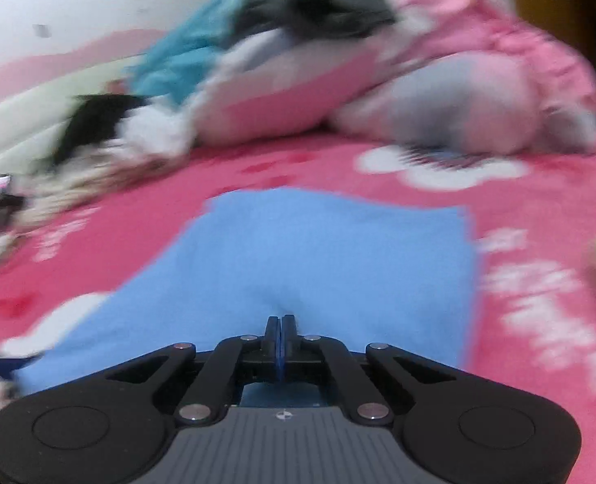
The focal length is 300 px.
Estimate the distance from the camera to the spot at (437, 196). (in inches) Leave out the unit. 11.4
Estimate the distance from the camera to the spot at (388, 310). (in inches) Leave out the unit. 6.1
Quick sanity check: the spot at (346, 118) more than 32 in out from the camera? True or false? False
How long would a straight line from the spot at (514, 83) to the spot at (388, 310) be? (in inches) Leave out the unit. 15.4
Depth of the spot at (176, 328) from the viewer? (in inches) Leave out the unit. 6.4
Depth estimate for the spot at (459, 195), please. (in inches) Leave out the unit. 11.3
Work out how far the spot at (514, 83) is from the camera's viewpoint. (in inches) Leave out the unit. 12.0
